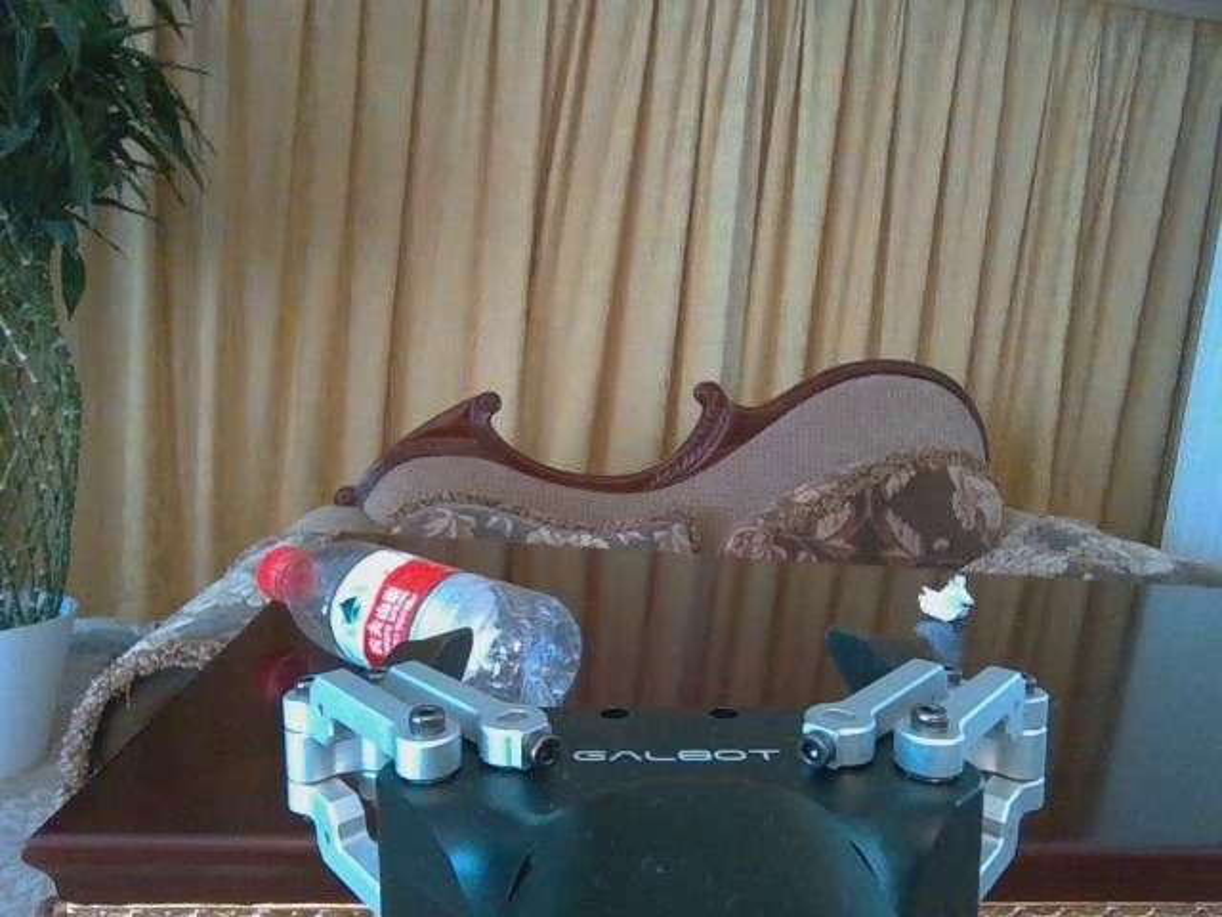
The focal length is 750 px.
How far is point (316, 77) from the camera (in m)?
2.17
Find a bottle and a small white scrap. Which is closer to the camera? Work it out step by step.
Bottle: pixel (358, 597), depth ≈ 37.8 cm
Small white scrap: pixel (948, 602), depth ≈ 59.6 cm
Depths: 37.8 < 59.6
Answer: bottle
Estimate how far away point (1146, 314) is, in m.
2.68
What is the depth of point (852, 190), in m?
2.49
